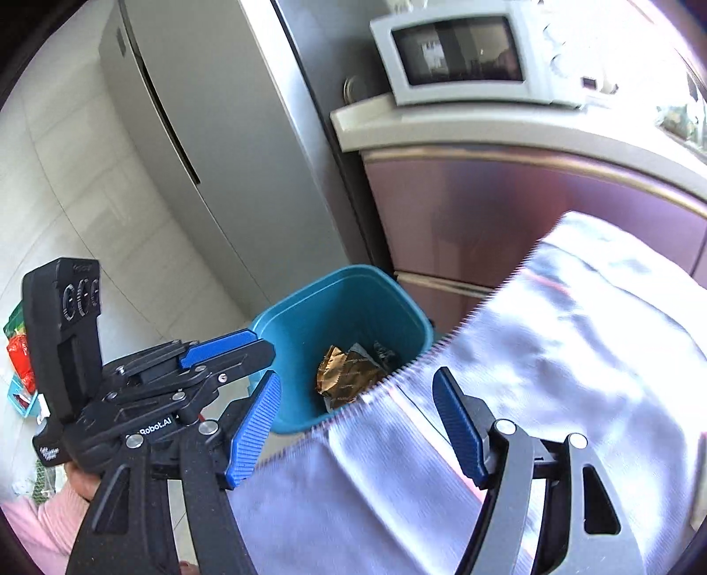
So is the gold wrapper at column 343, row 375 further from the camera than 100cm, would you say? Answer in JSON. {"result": false}
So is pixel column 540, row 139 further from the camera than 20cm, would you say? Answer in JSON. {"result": true}
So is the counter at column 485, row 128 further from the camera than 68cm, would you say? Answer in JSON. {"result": false}
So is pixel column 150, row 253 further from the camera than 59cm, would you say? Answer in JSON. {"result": true}
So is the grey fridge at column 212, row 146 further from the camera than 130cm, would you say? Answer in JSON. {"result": false}
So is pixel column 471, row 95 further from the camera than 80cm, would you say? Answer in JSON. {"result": false}
